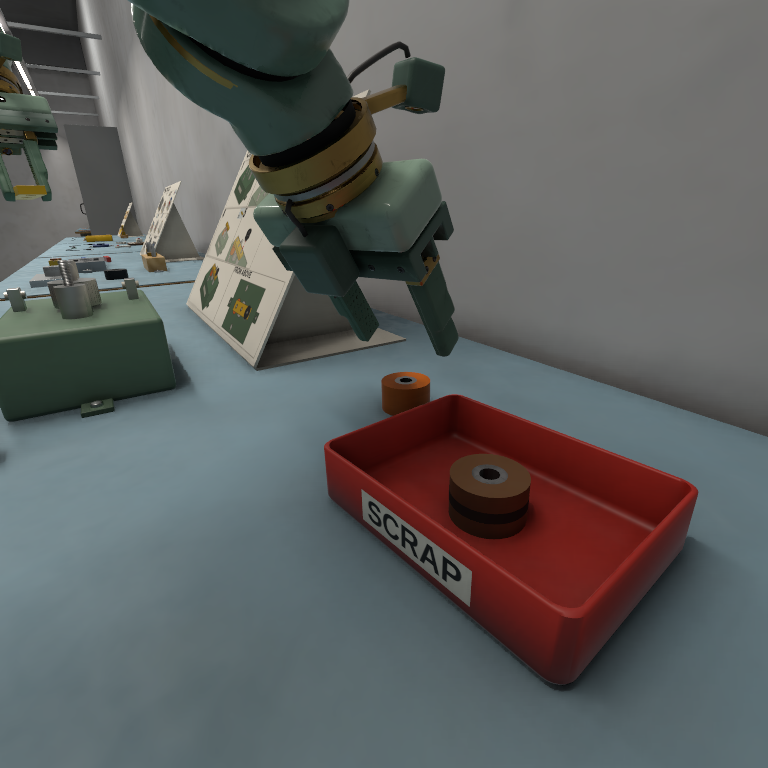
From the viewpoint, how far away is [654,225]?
0.360 m

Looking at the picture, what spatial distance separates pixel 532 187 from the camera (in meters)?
0.450

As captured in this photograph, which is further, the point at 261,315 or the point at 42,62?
the point at 42,62

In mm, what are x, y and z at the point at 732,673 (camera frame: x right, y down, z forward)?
(122, 101, 154)

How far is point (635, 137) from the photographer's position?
1.174ft

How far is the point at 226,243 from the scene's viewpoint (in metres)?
0.695

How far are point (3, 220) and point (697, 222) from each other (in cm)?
959.7

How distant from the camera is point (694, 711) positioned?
0.469 ft

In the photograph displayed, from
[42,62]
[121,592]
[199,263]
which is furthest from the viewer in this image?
[42,62]

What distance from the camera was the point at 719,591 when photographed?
18.7cm

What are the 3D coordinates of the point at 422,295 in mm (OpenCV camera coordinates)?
(24, -55, 275)

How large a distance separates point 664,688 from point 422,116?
61.5cm

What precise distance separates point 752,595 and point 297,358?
41.1cm

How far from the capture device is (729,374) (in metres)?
0.337

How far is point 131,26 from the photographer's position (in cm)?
236.9

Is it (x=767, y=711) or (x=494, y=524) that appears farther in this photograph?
(x=494, y=524)

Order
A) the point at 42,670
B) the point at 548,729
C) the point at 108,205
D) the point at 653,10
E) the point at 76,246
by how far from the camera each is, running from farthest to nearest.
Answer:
1. the point at 108,205
2. the point at 76,246
3. the point at 653,10
4. the point at 42,670
5. the point at 548,729

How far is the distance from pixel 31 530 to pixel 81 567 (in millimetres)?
52

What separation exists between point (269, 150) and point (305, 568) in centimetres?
19.8

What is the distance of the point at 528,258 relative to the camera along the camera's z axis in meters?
0.474

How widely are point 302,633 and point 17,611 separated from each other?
12.4 centimetres

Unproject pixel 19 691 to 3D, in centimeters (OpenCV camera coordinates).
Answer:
(-12.8, 10.8, 15.5)

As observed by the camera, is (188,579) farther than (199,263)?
No
